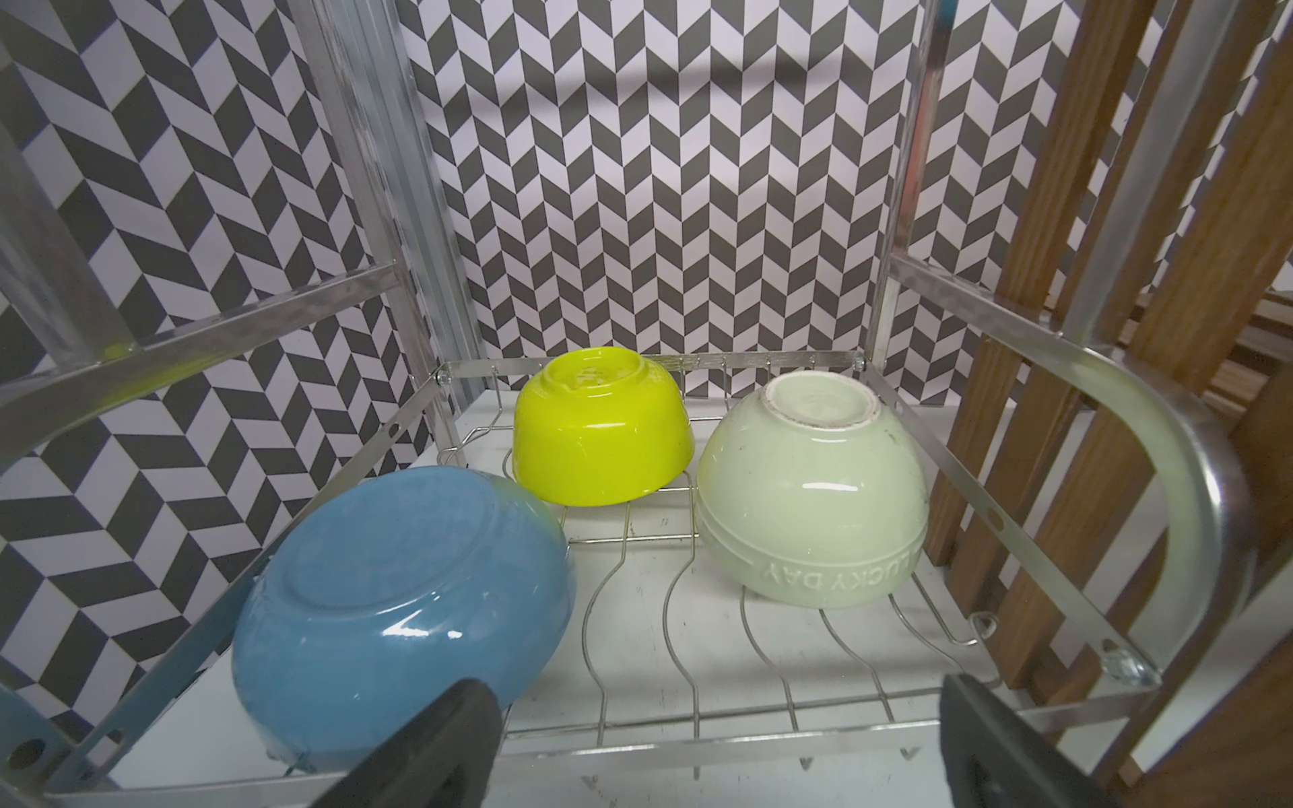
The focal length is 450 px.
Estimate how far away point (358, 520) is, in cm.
20.0
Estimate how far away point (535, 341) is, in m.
0.48
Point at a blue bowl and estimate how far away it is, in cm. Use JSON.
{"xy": [415, 590], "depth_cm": 15.7}
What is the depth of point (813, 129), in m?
0.36
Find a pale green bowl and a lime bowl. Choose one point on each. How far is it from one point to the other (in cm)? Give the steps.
Pale green bowl: at (810, 481), depth ~ 19.2 cm
Lime bowl: at (603, 444), depth ~ 25.3 cm
Difference in the image plane ~ 9.8 cm
Depth difference = 25.3 - 19.2 = 6.1 cm
Straight-line distance = sqrt(difference in the image plane**2 + depth difference**2) = sqrt(9.8**2 + 6.1**2) = 11.5 cm
